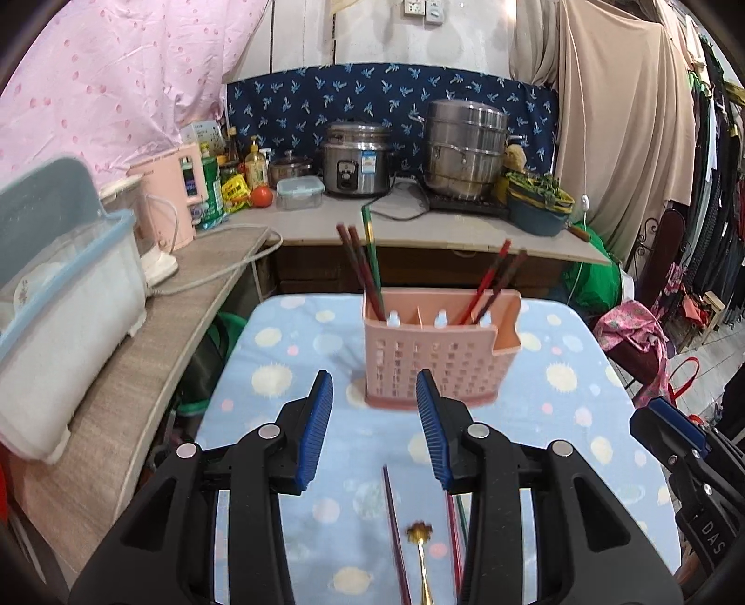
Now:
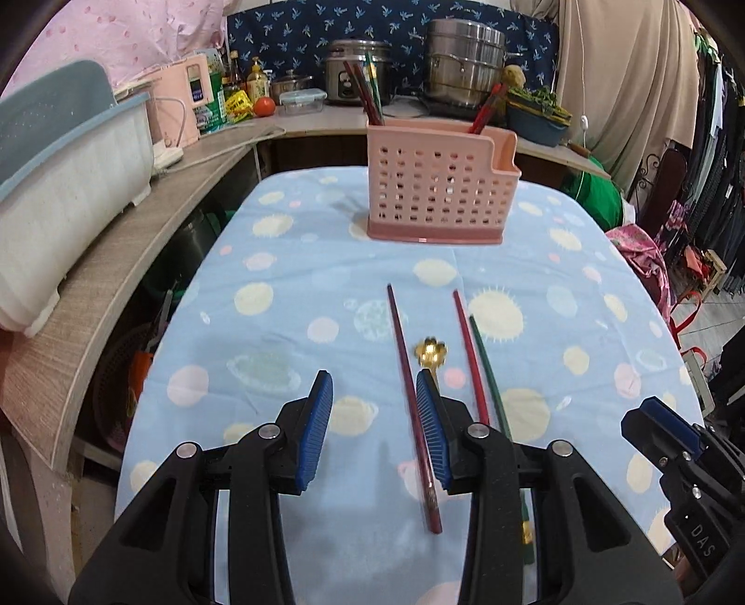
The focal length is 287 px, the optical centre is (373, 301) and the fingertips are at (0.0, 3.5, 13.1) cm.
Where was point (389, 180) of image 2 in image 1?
[386, 366]
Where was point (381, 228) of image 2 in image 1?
[378, 400]
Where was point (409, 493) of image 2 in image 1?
out of view
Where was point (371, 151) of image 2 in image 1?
[368, 341]
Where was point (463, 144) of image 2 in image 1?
[464, 336]
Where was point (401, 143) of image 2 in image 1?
[399, 337]
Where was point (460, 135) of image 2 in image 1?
[461, 330]
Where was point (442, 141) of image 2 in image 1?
[442, 335]
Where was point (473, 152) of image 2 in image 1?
[474, 340]
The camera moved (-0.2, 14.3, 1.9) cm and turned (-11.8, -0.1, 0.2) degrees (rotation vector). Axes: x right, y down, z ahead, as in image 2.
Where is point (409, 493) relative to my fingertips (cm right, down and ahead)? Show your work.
In image 1: out of view, so can't triangulate
Estimated depth: about 17.1 cm
Right of the camera: about 2.6 cm
Down from the camera: about 13.8 cm
From the fingertips = (right, down, depth) - fingertips = (2.6, 13.8, 17.1) - (0.0, 3.5, 13.1) = (2.6, 10.3, 4.0) cm
Is that point where the fingertips would close? no
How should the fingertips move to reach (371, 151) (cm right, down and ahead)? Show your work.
In image 1: (368, 341)
Lens distortion: too large to triangulate
Estimated depth: about 27.9 cm
Right of the camera: about -0.2 cm
Down from the camera: about -16.2 cm
From the fingertips = (right, down, depth) - fingertips = (-0.2, -16.2, 27.9) - (0.0, 3.5, 13.1) = (-0.2, -19.7, 14.8) cm
Is that point where the fingertips would close? no
